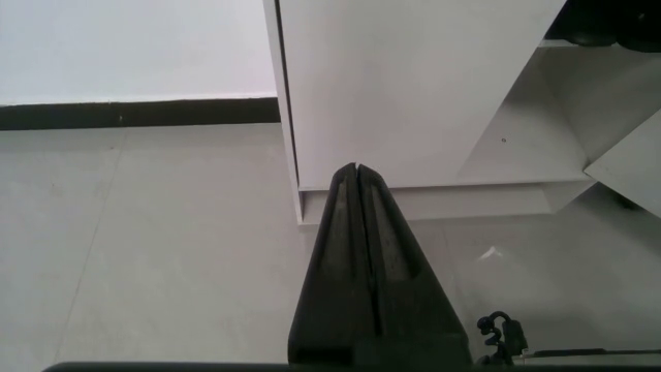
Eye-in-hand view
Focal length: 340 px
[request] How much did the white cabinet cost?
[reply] I can't tell from the photo.
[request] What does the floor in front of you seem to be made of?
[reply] Smooth tiles.
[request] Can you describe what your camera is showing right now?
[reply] I see a black gripper pointing toward a white cabinet that stands on a pale tiled floor, with a white wall and a dark skirting strip on the left.
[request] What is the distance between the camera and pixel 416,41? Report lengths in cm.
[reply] Roughly 28.7 cm from the viewpoint.
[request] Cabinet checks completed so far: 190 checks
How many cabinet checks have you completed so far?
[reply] 190 checks.
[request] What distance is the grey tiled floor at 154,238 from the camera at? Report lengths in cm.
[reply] 55.0 cm from the camera.
